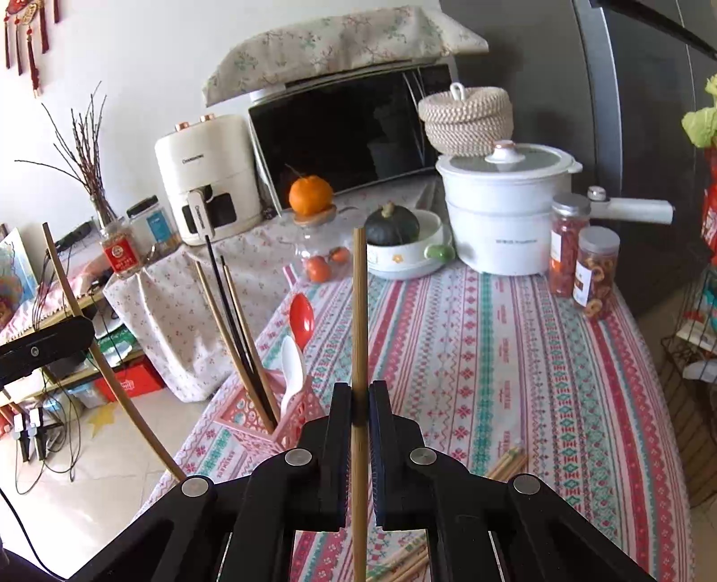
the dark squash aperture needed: 10 cm.
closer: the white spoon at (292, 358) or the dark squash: The white spoon.
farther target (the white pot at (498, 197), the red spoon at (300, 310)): The white pot.
